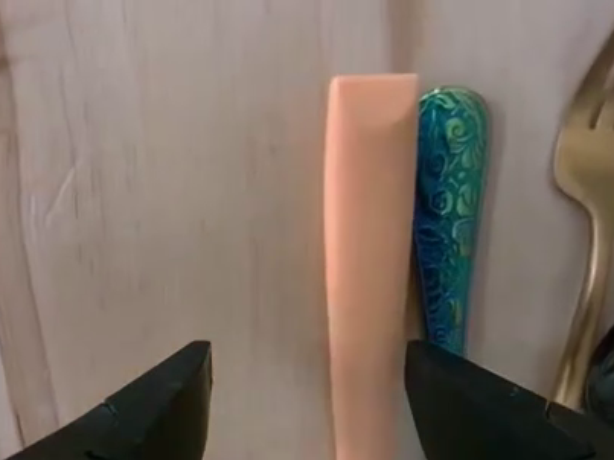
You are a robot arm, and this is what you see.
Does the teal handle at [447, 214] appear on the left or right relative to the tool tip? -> right
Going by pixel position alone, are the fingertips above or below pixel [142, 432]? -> above
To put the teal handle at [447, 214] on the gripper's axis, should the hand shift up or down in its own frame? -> up
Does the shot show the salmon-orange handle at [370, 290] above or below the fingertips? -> above
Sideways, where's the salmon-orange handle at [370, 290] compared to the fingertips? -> 0.5 inches right
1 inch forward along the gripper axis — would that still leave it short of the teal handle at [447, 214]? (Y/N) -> N
